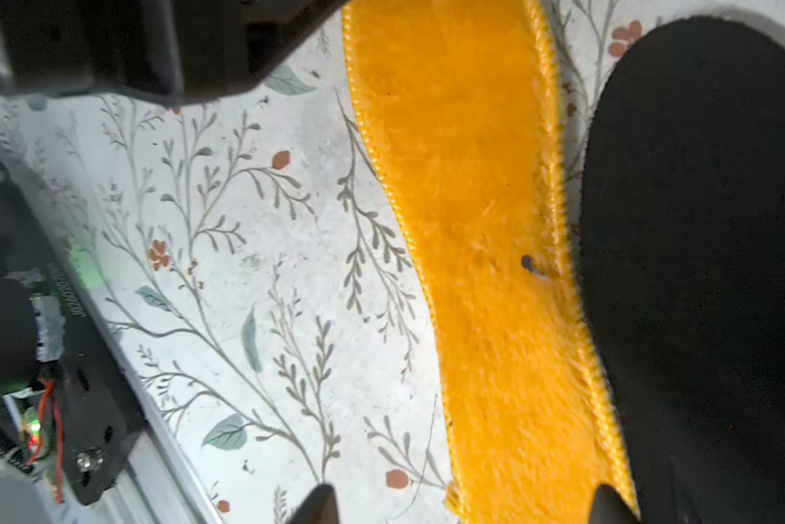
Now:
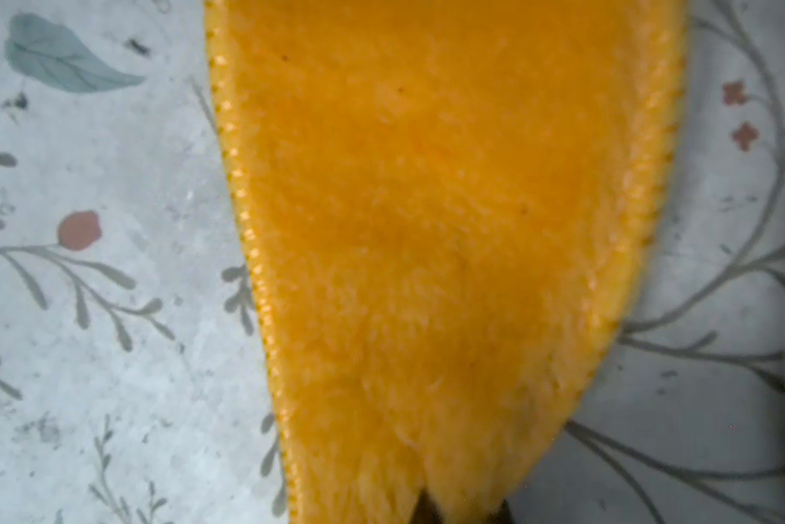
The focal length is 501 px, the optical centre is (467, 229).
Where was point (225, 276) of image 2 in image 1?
[338, 182]
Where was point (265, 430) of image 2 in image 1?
[348, 261]
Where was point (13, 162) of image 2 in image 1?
[259, 128]
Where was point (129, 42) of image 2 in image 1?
[312, 72]
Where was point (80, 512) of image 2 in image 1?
[262, 305]
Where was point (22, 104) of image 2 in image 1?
[266, 101]
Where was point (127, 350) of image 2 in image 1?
[293, 219]
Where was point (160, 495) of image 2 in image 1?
[298, 296]
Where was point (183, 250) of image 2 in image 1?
[322, 169]
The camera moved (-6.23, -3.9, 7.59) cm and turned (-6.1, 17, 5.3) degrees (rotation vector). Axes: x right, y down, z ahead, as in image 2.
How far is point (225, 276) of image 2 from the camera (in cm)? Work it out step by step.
In image 1: (338, 182)
Lens distortion: small
Without the rotation = (338, 182) rotated by (6.1, -17, -5.3) degrees = (150, 138)
Disparity in y = 138 - 276 = -138 px
Pixels from centre = 138 - 229 = -91 px
Depth = (focal length * move down - pixels from centre * move ahead) / disparity = (501 * (-3.9) - (-91) * 7.59) / (-138) = (-1953.9 - (-690.69)) / (-138) = -1263.21 / (-138) = 9.2 cm
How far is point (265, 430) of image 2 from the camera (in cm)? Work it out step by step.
In image 1: (348, 261)
Lens distortion: small, but non-square pixels can throw off triangulation
Depth ≈ 10.2 cm
